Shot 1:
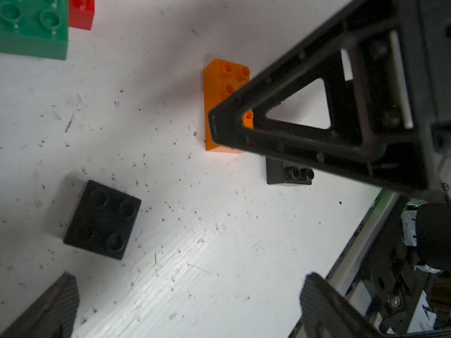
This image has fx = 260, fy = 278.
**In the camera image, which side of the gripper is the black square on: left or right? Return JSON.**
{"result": "left"}

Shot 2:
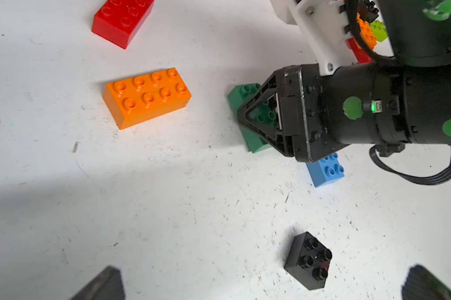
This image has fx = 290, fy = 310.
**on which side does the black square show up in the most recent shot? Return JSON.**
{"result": "right"}

